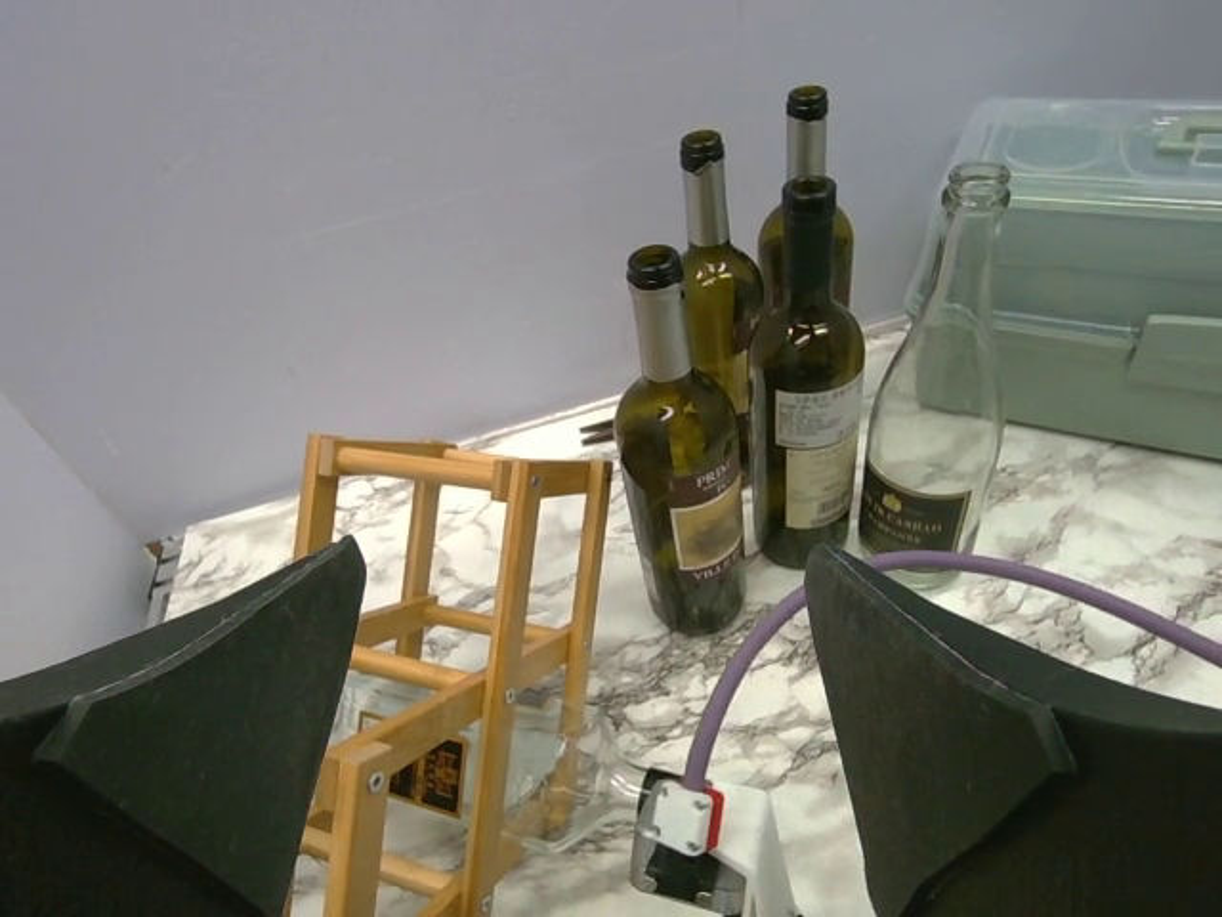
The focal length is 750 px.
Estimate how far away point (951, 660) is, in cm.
8.8
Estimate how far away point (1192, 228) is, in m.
0.50
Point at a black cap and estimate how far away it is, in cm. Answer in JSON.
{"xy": [808, 100], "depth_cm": 50.7}
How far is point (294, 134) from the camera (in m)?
0.56
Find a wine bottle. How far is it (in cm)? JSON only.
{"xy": [676, 425], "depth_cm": 42.3}
